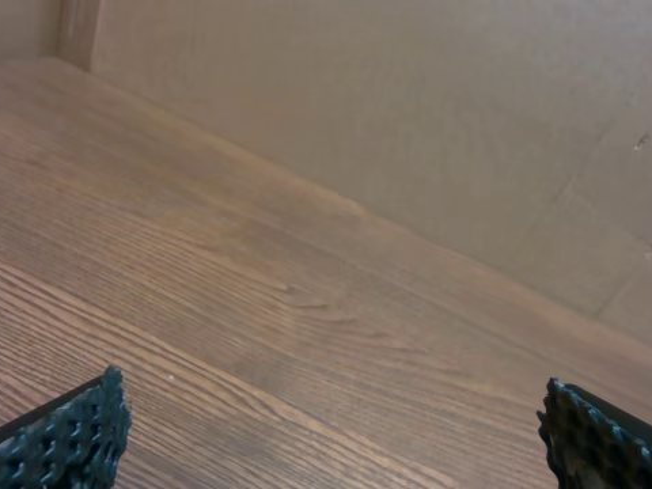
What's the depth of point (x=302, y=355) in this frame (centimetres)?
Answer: 34 centimetres
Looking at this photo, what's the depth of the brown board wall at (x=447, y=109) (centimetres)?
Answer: 56 centimetres
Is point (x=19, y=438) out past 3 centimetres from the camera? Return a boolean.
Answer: true
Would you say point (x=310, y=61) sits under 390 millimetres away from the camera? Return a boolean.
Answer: false
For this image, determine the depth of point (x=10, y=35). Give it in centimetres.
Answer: 59 centimetres
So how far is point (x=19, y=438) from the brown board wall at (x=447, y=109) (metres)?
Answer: 0.57 metres
